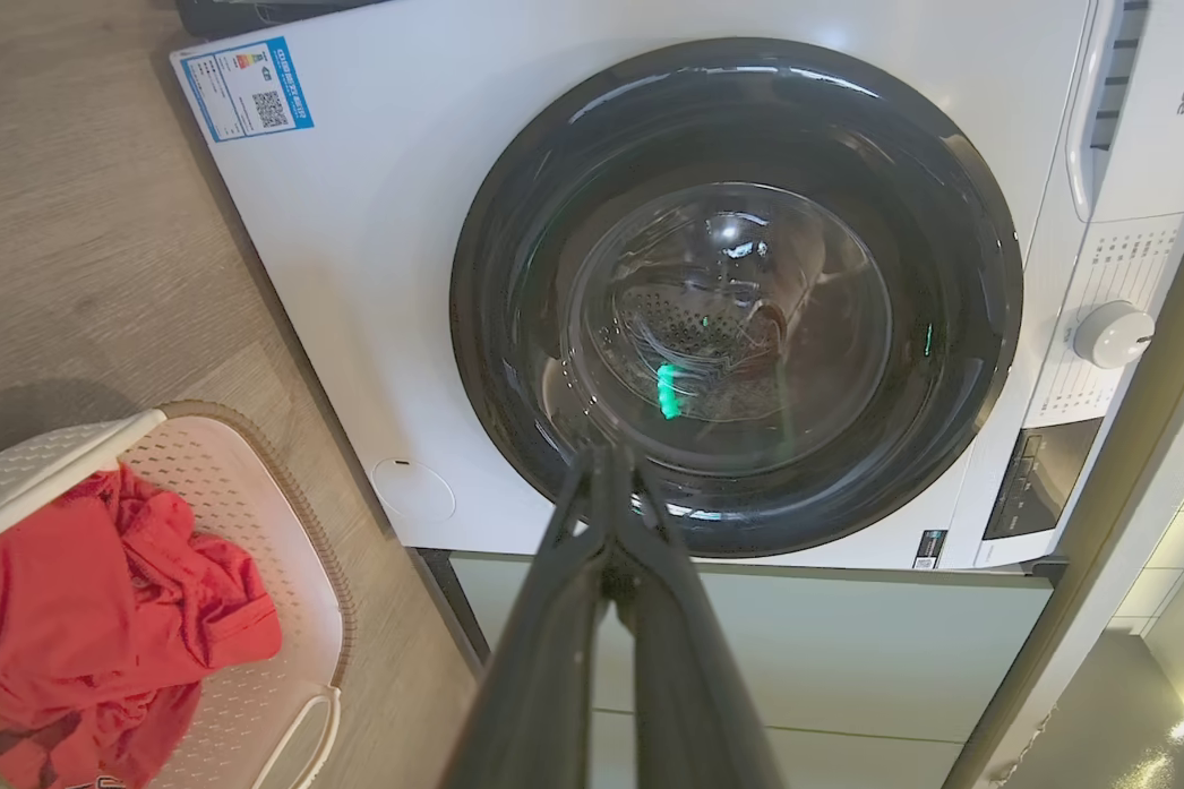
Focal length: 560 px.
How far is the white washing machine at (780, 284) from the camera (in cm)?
49.0
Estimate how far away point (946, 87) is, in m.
0.36
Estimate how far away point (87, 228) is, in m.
0.41
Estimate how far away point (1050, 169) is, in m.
0.37
